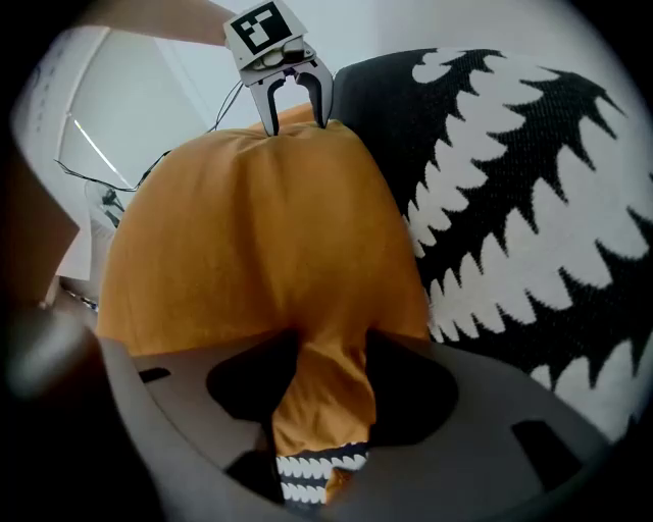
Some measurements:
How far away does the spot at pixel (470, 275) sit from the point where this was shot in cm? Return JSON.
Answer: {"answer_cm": 6.9}
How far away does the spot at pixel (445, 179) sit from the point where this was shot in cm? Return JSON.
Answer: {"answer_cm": 7.6}
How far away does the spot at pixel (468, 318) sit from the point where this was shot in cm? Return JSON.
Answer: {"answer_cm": 7.0}
